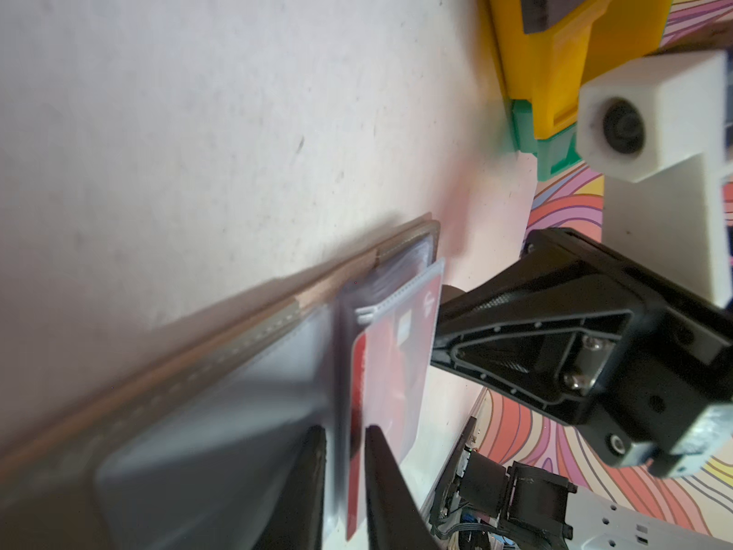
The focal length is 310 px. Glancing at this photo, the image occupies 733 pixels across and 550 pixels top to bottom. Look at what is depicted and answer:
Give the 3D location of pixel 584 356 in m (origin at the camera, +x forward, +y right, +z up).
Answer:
(0.139, 0.092, -0.033)

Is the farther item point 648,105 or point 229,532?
point 648,105

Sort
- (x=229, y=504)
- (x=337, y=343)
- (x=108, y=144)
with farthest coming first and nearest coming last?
1. (x=337, y=343)
2. (x=229, y=504)
3. (x=108, y=144)

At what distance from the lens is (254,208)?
0.197ft

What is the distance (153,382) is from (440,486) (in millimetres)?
433

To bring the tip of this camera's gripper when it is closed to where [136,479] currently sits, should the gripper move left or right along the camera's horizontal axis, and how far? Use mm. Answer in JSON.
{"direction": "left", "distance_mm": 31}

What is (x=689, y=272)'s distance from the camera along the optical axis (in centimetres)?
12.8

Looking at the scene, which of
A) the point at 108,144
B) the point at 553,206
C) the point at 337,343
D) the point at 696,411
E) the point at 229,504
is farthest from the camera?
the point at 553,206

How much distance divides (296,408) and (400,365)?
0.046m

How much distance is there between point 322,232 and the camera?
81 mm

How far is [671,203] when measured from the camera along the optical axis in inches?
4.86

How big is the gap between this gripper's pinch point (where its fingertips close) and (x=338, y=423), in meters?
0.008

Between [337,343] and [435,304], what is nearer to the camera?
[337,343]

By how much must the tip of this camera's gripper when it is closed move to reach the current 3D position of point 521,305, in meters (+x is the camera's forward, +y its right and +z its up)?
(0.040, 0.072, 0.038)

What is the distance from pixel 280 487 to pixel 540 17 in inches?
6.87

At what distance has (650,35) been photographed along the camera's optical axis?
20.2 cm

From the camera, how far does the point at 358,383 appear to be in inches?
3.65

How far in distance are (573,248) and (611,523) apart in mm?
361

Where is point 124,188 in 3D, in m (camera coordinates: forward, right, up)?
(0.041, -0.035, 0.012)

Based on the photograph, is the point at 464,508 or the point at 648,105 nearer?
the point at 648,105

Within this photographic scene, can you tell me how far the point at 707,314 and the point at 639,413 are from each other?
43 mm

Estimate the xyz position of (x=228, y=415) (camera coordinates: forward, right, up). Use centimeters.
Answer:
(6.4, -2.9, -2.8)

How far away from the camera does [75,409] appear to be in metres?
0.043

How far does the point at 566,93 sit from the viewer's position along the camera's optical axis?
19.1cm

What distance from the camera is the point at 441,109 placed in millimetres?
131

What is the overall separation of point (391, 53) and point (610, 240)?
0.465 feet

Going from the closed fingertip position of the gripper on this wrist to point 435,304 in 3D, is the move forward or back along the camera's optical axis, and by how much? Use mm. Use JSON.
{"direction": "forward", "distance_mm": 37}
